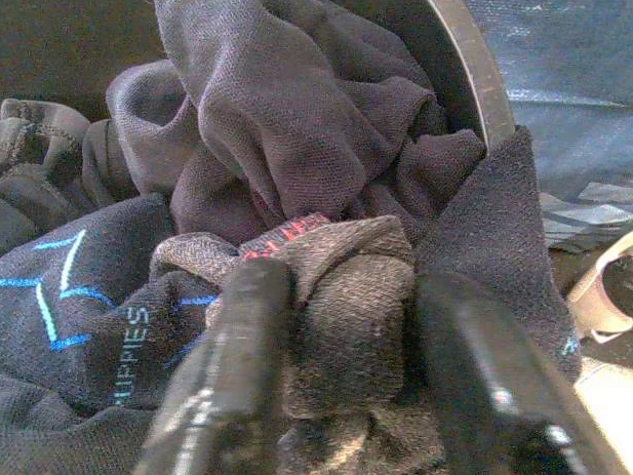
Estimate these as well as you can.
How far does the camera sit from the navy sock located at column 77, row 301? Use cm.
12.0 centimeters.
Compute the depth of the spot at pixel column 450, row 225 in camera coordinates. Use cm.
11.3 centimeters.
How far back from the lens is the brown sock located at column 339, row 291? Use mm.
92 millimeters.
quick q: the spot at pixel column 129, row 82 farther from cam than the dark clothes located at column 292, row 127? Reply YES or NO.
YES.
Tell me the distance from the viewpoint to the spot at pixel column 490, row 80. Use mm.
141 millimeters.
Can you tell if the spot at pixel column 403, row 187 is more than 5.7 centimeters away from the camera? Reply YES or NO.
YES.
